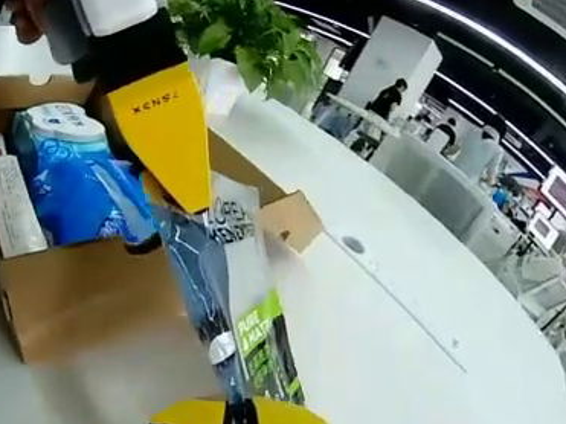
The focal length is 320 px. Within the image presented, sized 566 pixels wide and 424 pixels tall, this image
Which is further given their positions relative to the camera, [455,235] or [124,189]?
[455,235]

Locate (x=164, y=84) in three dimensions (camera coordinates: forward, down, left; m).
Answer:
(0.082, -0.037, 0.032)

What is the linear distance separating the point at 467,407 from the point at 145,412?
35.5 cm

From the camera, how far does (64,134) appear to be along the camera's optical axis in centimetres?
23.3

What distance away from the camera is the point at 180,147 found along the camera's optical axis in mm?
90

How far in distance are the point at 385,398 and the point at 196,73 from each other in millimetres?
659

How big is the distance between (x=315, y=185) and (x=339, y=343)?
0.36m

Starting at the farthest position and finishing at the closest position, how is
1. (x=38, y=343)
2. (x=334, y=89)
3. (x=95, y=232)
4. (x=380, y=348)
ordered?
(x=334, y=89) > (x=380, y=348) > (x=95, y=232) > (x=38, y=343)

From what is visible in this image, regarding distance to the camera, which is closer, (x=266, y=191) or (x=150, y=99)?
(x=150, y=99)

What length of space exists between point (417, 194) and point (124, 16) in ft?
3.64

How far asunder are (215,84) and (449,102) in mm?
6457

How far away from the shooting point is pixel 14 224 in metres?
0.13

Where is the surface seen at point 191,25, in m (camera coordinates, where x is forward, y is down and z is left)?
(0.568, -0.394, 0.174)

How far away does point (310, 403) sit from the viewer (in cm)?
21.1

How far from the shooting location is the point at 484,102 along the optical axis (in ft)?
17.07

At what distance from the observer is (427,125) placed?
5.35 m

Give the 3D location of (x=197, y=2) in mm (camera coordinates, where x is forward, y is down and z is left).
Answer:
(557, -449, 160)

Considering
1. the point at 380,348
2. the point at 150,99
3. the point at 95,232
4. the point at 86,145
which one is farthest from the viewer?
the point at 380,348

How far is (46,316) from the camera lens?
0.400 ft

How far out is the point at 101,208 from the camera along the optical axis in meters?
0.19

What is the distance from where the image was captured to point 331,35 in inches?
227.46

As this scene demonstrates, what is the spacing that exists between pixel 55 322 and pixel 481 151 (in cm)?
285.9

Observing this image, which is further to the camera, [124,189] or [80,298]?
[124,189]
